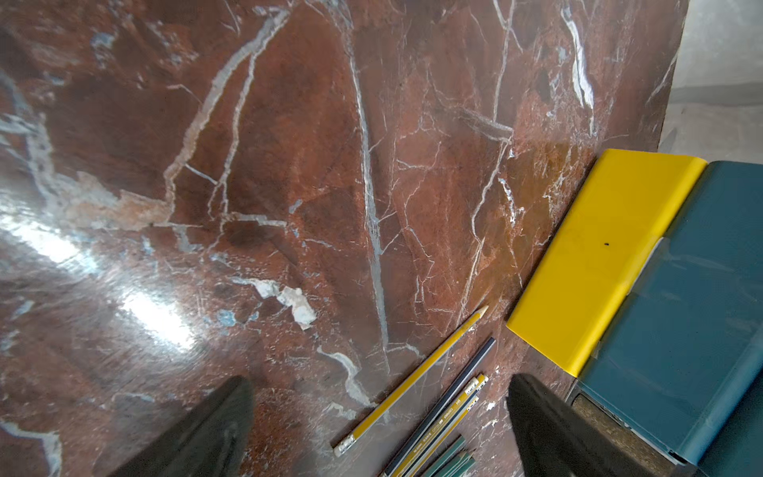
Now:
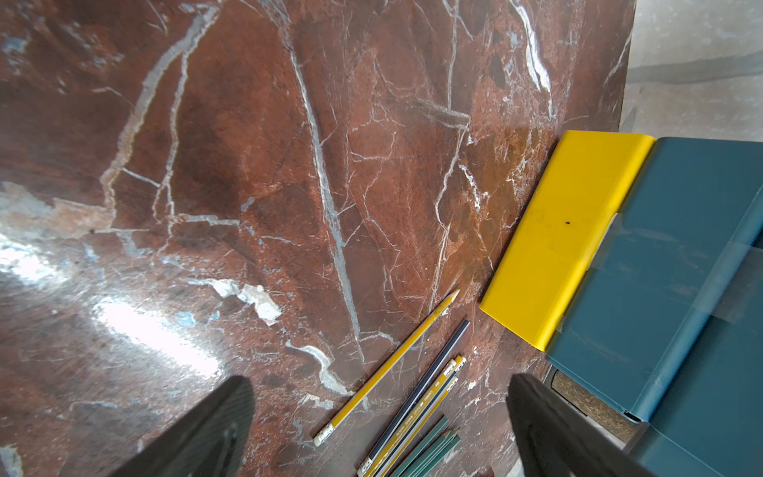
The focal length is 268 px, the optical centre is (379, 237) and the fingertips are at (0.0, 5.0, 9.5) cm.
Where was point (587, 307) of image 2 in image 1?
[627, 334]
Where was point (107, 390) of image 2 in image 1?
[147, 384]
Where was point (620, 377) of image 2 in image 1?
[665, 413]
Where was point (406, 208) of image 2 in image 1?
[444, 219]
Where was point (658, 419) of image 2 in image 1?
[709, 463]
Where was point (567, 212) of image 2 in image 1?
[607, 232]
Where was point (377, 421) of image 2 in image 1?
[396, 436]
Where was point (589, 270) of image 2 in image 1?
[630, 295]
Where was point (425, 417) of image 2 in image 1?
[443, 435]
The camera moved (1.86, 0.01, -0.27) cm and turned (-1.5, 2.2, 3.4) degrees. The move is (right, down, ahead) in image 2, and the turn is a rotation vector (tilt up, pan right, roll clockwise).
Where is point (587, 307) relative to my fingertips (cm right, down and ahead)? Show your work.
Match in image 1: (627, 334)
Lens distortion: small
Corrected for the turn = (627, 334) rotated by (1.5, -2.2, -3.4) degrees = (611, 309)
Shift in x = 611 - 587 = 24 px
Pixels from centre = 611 - 379 = 232 px
Depth = (focal length * move right - pixels from centre * move ahead) / shift = (268 * 1.86 - 232 * (-0.27)) / 24 = (498.48 - (-62.64)) / 24 = 561.12 / 24 = 23.4 cm
Right of the camera ≈ 18.2 cm
Down from the camera ≈ 5.7 cm
From the fingertips = (right, down, depth) - fingertips = (18.2, 5.7, 23.4) - (0.0, 5.0, 9.5) = (18.2, 0.7, 13.9) cm
Between the fingers? no
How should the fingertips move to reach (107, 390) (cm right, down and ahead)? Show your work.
Match in image 1: (147, 384)
Lens distortion: small
Corrected for the turn = (147, 384) rotated by (1.5, -2.2, -3.4) degrees = (141, 394)
Shift in x = 141 - 107 = 34 px
Pixels from centre = 141 - 379 = -238 px
Depth = (focal length * move right - pixels from centre * move ahead) / shift = (268 * 1.86 - (-238) * (-0.27)) / 34 = (498.48 - 64.26) / 34 = 434.22 / 34 = 12.8 cm
Right of the camera ≈ -13.1 cm
Down from the camera ≈ 6.9 cm
From the fingertips = (right, down, depth) - fingertips = (-13.1, 6.9, 12.8) - (0.0, 5.0, 9.5) = (-13.1, 1.9, 3.3) cm
Between the fingers? no
